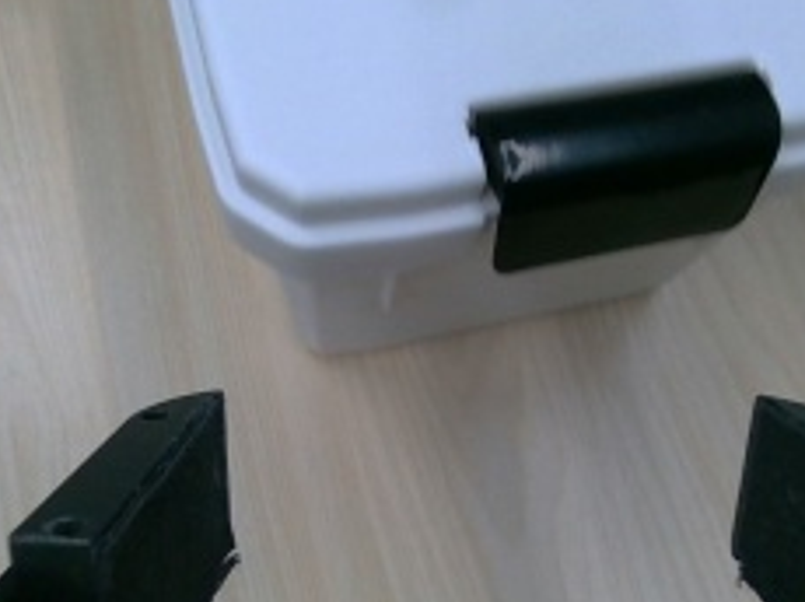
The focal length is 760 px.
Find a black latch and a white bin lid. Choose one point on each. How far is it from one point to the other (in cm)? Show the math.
Black latch: pixel (635, 166), depth ≈ 16.5 cm
White bin lid: pixel (344, 54), depth ≈ 16.3 cm
Difference across the image ≈ 6.7 cm
Depth difference = 16.5 − 16.3 = 0.2 cm
Distance = √(difference across the image² + depth difference²) = √(6.7² + 0.2²) = 6.7 cm
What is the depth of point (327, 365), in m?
0.296
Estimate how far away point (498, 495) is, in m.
0.292
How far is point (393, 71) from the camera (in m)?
0.163
